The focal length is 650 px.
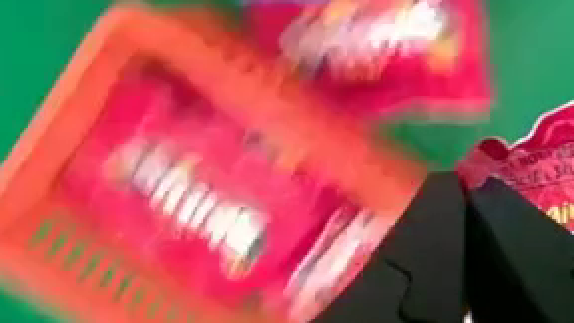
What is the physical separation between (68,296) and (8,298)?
10.2 cm

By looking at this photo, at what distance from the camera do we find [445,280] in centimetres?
6.9

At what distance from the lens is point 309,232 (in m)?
0.240

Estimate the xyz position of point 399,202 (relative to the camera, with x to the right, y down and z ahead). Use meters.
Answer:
(0.036, 0.013, 0.202)

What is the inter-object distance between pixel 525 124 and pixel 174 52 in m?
0.131

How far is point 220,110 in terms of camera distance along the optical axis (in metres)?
0.225

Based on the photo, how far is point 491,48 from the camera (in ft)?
0.730

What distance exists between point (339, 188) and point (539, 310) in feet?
0.545

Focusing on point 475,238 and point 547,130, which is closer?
point 475,238

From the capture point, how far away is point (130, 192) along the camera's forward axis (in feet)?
0.812

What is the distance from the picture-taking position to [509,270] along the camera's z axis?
71 mm

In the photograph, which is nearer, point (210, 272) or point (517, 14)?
point (517, 14)

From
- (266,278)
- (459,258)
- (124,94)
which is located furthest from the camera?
(266,278)

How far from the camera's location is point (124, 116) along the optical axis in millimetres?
235

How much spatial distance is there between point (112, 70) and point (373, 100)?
88 mm

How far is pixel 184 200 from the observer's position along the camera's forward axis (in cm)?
24.1

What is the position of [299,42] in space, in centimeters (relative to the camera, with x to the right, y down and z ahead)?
(0.5, -4.2, 22.8)

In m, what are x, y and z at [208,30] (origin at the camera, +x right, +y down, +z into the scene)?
(-0.025, -0.043, 0.214)

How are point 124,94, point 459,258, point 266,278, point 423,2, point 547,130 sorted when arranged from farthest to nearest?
point 266,278
point 124,94
point 423,2
point 547,130
point 459,258

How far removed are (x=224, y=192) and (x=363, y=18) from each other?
0.253ft

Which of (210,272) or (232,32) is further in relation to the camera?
(210,272)

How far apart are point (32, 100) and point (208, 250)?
9.4cm

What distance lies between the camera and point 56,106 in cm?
20.0
